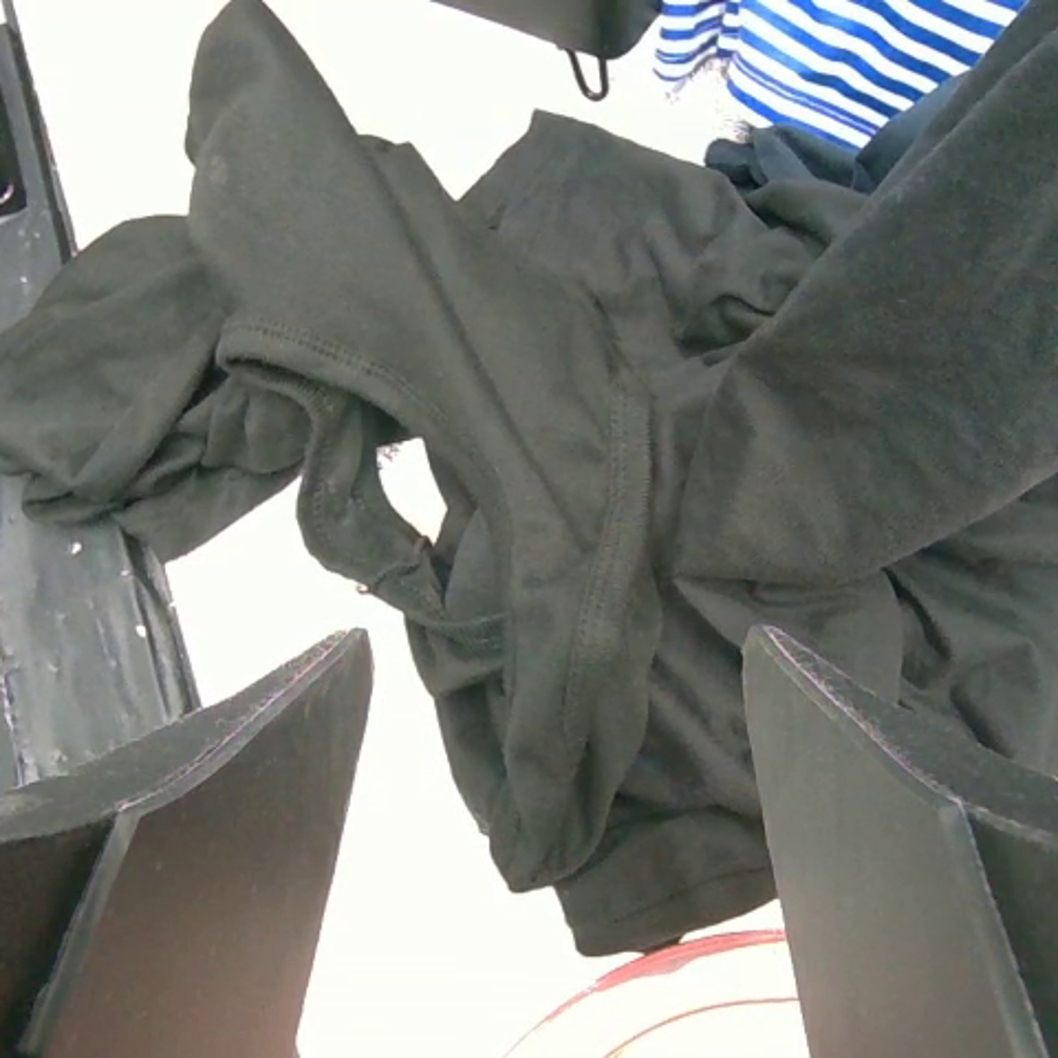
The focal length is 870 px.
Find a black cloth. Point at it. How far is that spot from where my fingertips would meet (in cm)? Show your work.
Where the fingertips would meet: at (554, 650), depth ≈ 14.9 cm
Black cloth: at (946, 446), depth ≈ 19.4 cm
Forward = object depth - fingertip depth = 19.4 - 14.9 = 4.5 cm
Right of the fingertips ≈ 8.8 cm
Down from the fingertips ≈ -4.0 cm
Distance = √(forward² + right² + down²) = √(4.5² + 8.8² + (-4.0)²) = 10.7 cm
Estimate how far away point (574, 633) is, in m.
0.254
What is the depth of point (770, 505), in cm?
23.3
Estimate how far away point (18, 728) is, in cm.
35.1
